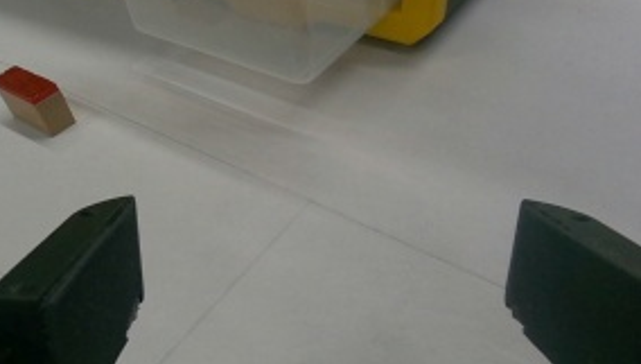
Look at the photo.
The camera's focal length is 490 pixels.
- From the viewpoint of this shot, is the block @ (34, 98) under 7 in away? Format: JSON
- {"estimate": false}
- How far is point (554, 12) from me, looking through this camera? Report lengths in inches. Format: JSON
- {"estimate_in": 11.9}
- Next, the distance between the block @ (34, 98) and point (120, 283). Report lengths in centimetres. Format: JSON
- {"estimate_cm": 17.7}
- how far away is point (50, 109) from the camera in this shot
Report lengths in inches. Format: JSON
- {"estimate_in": 8.9}
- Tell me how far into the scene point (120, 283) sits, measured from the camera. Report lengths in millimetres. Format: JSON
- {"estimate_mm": 82}
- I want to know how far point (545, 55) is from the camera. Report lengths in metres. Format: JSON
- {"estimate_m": 0.269}
